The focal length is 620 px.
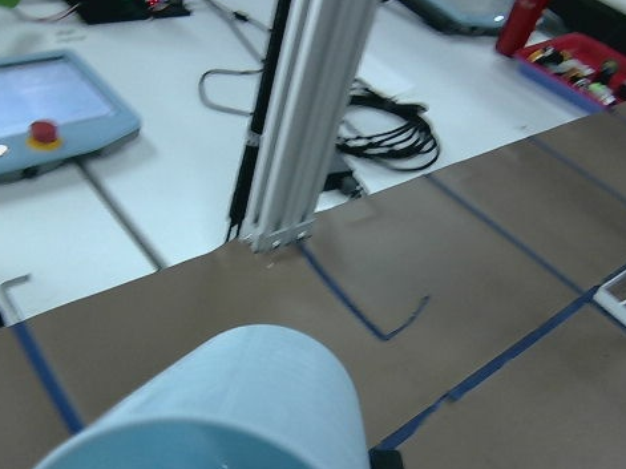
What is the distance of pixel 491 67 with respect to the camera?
50.35 inches

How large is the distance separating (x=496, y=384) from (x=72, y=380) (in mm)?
340

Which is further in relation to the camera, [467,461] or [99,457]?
[467,461]

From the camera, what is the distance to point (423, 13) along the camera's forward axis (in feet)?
4.51

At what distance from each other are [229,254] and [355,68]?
0.20 metres

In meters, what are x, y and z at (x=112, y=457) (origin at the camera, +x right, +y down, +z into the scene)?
(-0.051, 0.057, 0.156)

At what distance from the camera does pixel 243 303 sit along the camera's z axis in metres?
0.53

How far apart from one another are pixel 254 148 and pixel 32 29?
627 millimetres

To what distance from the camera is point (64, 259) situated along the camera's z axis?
62.3 cm

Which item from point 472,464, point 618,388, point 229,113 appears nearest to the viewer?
point 472,464

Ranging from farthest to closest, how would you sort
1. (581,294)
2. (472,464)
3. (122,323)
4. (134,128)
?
(134,128), (581,294), (122,323), (472,464)

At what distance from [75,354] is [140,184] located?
1.082ft

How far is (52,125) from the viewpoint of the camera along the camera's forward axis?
0.70 meters

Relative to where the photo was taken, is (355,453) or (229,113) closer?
(355,453)

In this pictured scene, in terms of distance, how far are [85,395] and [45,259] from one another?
0.764ft

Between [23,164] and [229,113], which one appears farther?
[229,113]

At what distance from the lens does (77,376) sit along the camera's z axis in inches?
17.31

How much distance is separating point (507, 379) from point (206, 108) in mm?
589

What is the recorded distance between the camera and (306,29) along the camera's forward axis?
446mm

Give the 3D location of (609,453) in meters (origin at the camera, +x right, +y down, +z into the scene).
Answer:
(0.242, 0.179, 0.490)

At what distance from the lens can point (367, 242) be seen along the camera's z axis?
632mm

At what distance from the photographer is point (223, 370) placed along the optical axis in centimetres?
14.1

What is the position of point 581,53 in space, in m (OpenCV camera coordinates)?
(0.604, -0.406, 1.397)
